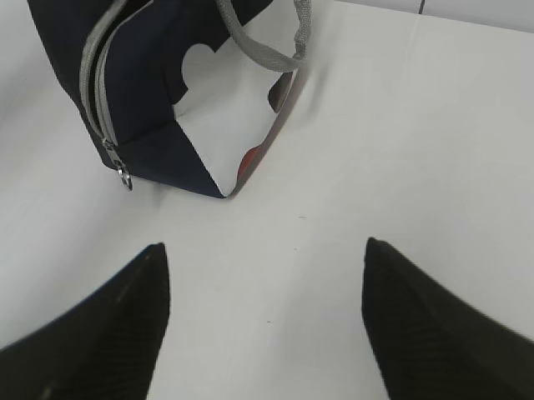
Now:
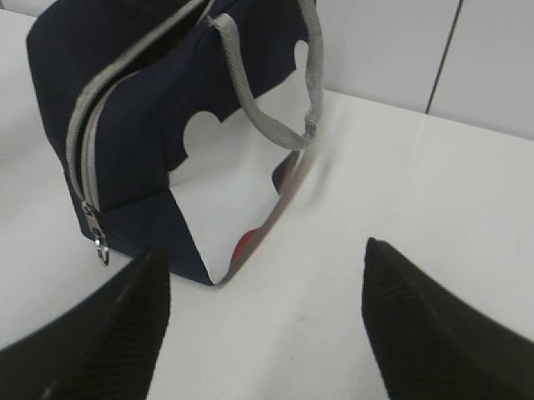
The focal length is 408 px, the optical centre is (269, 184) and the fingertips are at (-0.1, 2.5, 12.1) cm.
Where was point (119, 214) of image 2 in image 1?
[135, 146]
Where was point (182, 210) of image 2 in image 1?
[189, 137]
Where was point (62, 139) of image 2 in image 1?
[75, 87]
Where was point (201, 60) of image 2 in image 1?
out of view
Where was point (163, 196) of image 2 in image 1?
[170, 126]
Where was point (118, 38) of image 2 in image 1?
out of view
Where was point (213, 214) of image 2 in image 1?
[217, 138]
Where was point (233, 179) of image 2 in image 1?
[231, 104]
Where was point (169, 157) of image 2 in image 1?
[172, 92]
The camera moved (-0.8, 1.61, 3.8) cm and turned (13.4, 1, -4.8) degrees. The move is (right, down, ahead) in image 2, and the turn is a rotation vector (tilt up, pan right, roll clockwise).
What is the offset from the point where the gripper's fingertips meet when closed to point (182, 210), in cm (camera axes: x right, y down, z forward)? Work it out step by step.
Same point in image 1: (189, 137)
Lens distortion: small
Corrected for the turn = (189, 137) rotated by (-13.4, -1, 4.8) degrees = (182, 226)
Shift in y = 226 - 210 = 16 px
Pixels from centre = 226 - 184 = 42 px
Depth = (focal length * move down - pixels from centre * move ahead) / shift = (408 * 1.61 - 42 * 3.8) / 16 = (656.88 - 159.6) / 16 = 497.28 / 16 = 31.1 cm
Right of the camera = (x - centre x) * depth / focal length = (182 - 269) * 31.1 / 408 = -6.6 cm
Down from the camera = (y - centre y) * depth / focal length = (210 - 184) * 31.1 / 408 = 2.0 cm
Offset = (right, down, depth) - fingertips = (-6.6, 2.0, 31.1) - (-0.1, 2.5, 12.1) = (-6.5, -0.5, 19.0) cm
Would the fingertips close on that exact spot? no
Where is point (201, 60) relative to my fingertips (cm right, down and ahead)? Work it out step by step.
Same point in image 1: out of view, so can't triangulate
Estimated depth ~ 25.8 cm
Right of the camera = (x - centre x) * depth / focal length = (201 - 269) * 25.8 / 408 = -4.3 cm
Down from the camera = (y - centre y) * depth / focal length = (60 - 184) * 25.8 / 408 = -7.8 cm
Offset = (right, down, depth) - fingertips = (-4.3, -7.8, 25.8) - (-0.1, 2.5, 12.1) = (-4.2, -10.3, 13.7) cm
Would the fingertips close on that exact spot? no
